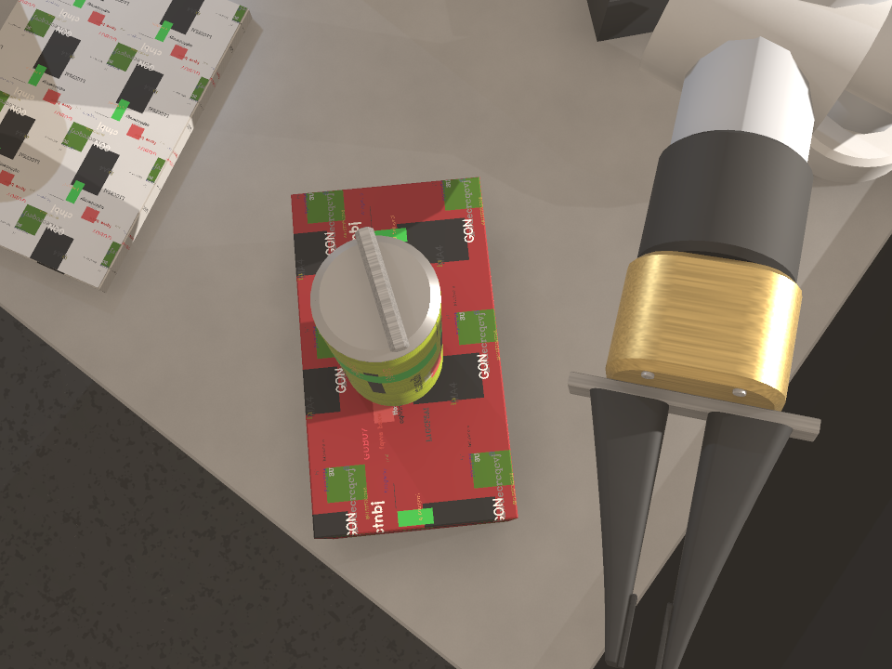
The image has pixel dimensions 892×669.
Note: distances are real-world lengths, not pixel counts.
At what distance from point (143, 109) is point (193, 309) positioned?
139 mm

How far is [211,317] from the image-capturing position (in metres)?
0.605

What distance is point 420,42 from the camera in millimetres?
646

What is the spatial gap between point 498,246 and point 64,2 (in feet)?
1.111

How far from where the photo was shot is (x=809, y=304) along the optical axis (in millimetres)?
606

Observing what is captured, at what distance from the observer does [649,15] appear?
624 millimetres

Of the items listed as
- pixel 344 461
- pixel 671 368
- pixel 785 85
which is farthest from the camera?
pixel 344 461

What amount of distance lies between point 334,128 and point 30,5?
0.224 meters

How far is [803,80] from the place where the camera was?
1.293 feet

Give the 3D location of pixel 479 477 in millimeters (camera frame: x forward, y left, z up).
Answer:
(496, -18, -75)

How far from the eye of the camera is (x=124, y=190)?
612 mm

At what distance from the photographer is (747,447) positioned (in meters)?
0.356

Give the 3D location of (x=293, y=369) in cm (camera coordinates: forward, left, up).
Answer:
(59.8, 9.7, -2.2)

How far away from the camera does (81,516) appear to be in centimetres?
132.2

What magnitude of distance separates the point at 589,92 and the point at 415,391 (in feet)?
0.907

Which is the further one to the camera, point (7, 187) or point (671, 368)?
point (7, 187)

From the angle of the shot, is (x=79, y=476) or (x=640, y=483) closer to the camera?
(x=640, y=483)
